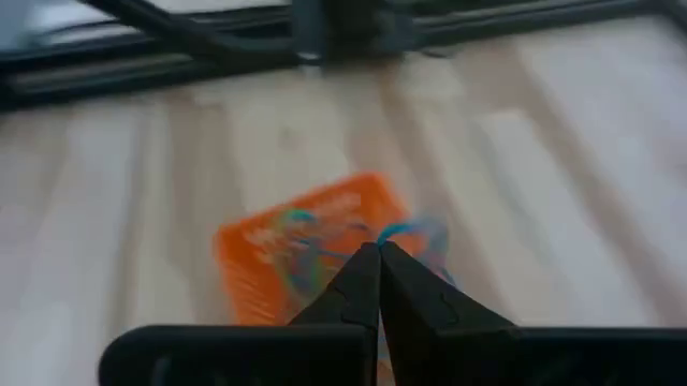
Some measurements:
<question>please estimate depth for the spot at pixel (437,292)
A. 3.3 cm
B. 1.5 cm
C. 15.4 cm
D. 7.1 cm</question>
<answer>D.</answer>
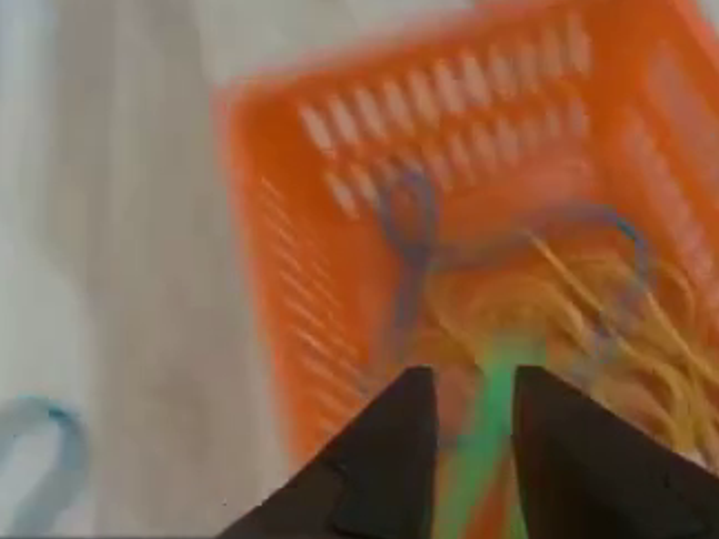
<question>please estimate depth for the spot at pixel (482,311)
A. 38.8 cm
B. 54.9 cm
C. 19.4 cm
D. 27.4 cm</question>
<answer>C.</answer>
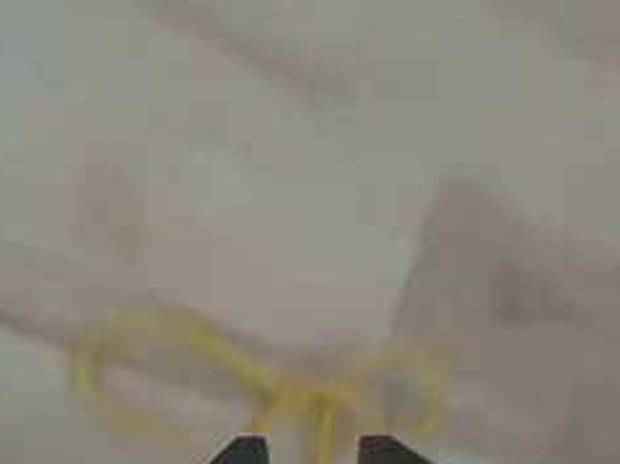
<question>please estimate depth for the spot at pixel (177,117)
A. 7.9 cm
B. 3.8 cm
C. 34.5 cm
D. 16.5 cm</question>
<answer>D.</answer>
